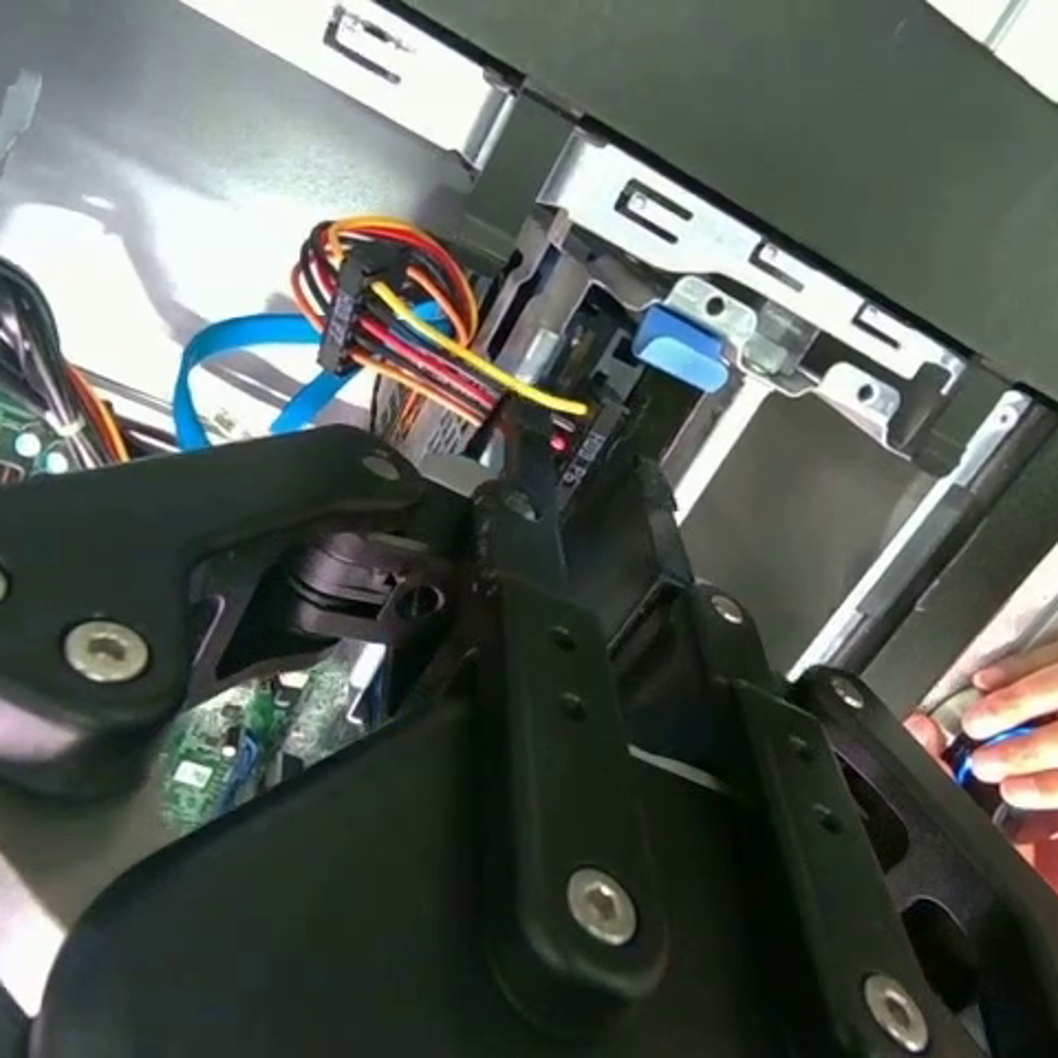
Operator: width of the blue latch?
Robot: Maybe 0.4 inches.
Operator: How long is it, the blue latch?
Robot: Around 0.7 inches long.
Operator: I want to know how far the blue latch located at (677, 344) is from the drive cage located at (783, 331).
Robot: Roughly 0.9 inches.
